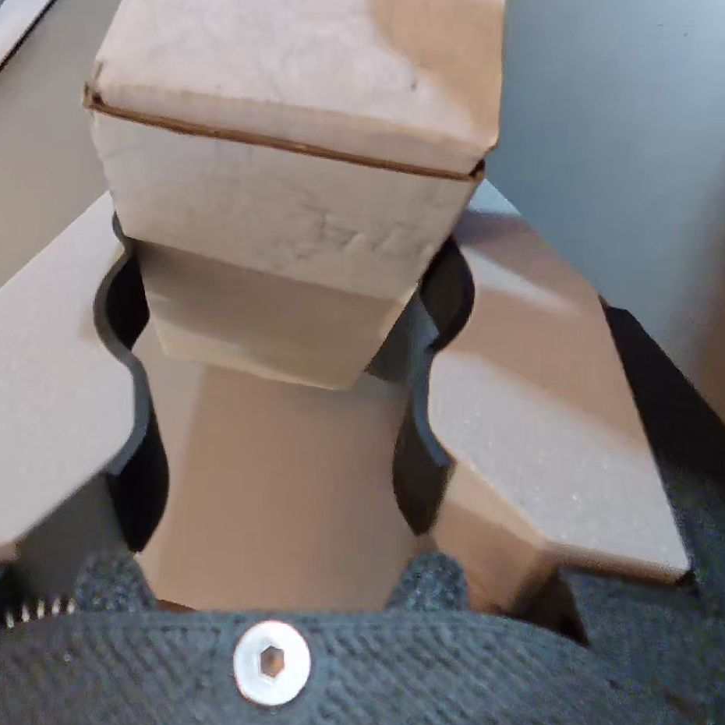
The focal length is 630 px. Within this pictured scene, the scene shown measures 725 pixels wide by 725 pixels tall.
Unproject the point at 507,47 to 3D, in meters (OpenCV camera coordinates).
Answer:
(0.048, -0.107, 0.201)

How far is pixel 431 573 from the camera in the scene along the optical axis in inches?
2.59

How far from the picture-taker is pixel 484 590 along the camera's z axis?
3.06 inches

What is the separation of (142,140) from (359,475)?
121 millimetres

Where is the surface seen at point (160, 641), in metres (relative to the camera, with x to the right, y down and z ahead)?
(-0.017, 0.022, 0.056)

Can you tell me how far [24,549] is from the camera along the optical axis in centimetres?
6.3

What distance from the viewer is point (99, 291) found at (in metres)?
0.091

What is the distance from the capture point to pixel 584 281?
10.3 centimetres

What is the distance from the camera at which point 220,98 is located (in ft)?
0.230

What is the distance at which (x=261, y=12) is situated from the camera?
0.074 meters

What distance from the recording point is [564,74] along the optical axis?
19.1 cm

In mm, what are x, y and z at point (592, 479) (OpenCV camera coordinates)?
(24, 11, 77)

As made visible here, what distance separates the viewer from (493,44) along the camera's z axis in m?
0.078
